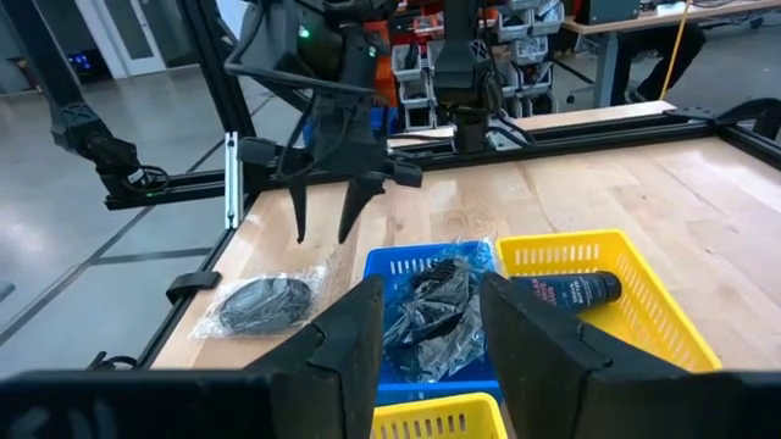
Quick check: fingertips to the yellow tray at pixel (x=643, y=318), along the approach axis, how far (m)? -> 0.163 m
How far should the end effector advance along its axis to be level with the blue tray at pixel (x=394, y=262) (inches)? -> 9.7 in
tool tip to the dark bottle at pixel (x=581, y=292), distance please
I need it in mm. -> 267 mm
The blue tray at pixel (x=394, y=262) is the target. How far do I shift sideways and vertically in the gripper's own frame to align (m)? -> Left 0.009 m, down 0.116 m
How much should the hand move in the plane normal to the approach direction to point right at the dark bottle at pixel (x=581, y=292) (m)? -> Right 0.147 m, down 0.116 m
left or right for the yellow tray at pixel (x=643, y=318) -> Right
